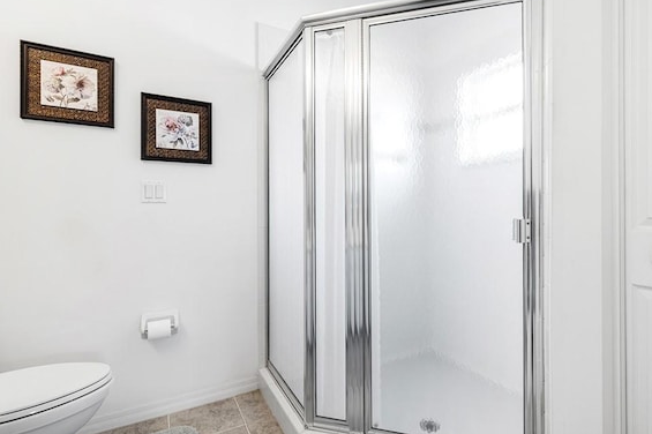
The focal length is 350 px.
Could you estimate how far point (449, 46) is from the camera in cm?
131

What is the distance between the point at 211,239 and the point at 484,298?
1.47 metres

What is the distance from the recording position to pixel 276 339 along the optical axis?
6.78ft

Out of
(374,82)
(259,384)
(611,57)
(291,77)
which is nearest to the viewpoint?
(611,57)

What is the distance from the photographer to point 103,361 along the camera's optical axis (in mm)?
1817

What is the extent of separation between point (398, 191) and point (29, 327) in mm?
1758

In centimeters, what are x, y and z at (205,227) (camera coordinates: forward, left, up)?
(205, 68, -6)

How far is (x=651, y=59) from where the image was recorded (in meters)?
0.97

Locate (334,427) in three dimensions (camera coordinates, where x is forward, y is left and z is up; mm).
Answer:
(1501, -37, -882)

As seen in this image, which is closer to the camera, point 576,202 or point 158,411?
point 576,202

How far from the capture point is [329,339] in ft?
5.07

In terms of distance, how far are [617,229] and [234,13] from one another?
2.18 metres

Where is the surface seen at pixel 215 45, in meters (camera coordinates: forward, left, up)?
(2.05, 0.63, 0.99)

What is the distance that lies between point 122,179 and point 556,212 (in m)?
1.94

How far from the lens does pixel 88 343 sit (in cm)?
178

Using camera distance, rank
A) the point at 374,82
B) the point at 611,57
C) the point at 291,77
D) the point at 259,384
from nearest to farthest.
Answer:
the point at 611,57
the point at 374,82
the point at 291,77
the point at 259,384

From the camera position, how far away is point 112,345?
1834 millimetres

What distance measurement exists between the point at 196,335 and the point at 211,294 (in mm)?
230

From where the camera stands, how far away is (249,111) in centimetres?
216

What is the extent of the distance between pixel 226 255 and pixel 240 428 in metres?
0.90

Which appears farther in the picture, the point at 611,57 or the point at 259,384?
the point at 259,384

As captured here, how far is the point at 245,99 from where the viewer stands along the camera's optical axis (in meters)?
2.14

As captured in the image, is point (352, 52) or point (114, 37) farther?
point (114, 37)
